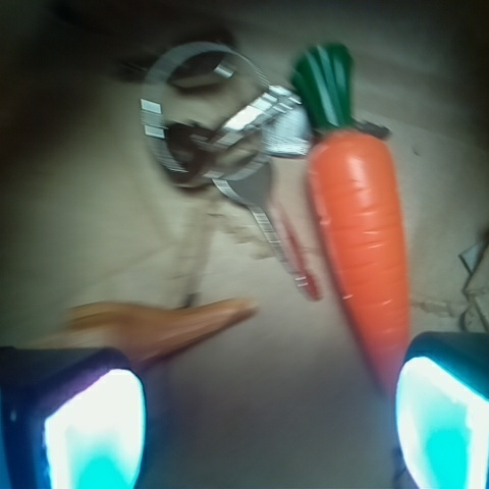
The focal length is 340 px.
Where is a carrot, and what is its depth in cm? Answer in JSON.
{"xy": [351, 175], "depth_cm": 10.7}
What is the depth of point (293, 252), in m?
0.129
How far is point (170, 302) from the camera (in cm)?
12.7
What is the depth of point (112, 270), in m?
0.128
